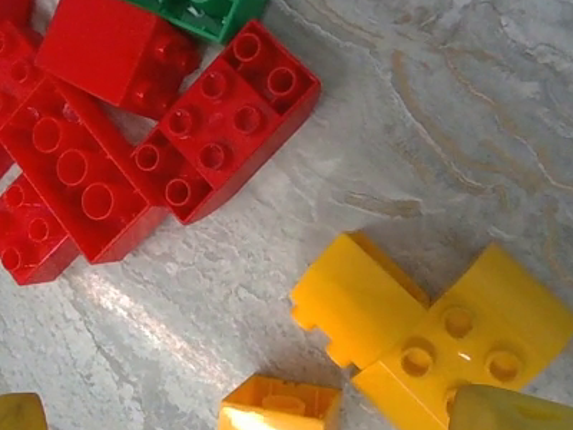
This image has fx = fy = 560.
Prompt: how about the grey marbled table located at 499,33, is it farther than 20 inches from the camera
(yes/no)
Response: no

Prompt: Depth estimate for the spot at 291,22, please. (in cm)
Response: 19.3 centimetres

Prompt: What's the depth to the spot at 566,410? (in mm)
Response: 83 millimetres

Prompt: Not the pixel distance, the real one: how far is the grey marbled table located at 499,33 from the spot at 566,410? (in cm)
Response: 12.9 centimetres

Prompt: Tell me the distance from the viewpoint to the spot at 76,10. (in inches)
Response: 7.1 inches

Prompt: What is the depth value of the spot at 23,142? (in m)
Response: 0.198 metres

